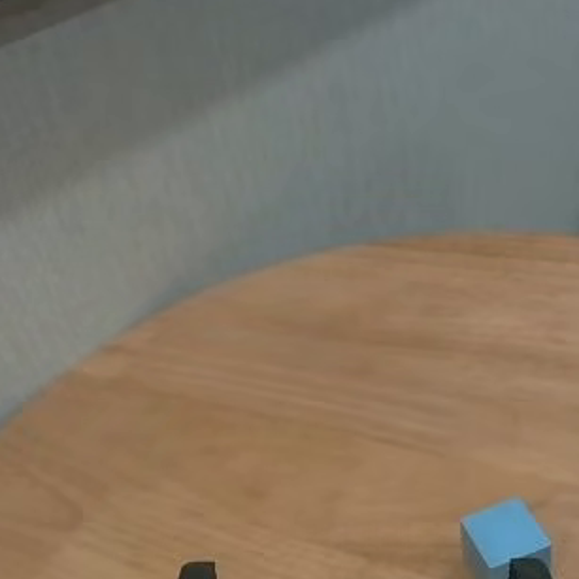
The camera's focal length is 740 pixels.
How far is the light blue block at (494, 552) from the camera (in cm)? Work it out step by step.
True size ≈ 3.5 cm
Edge pixels: (470, 567), (538, 527)
Apparent size = √((538 − 470)² + (567 − 527)²) = 79 px
Distance from the camera = focal length × true size ÷ apparent size = 740 × 3.5 ÷ 79 = 32.8 cm
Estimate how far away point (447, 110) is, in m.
0.778
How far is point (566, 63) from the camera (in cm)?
93.5
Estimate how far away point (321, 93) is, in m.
0.632
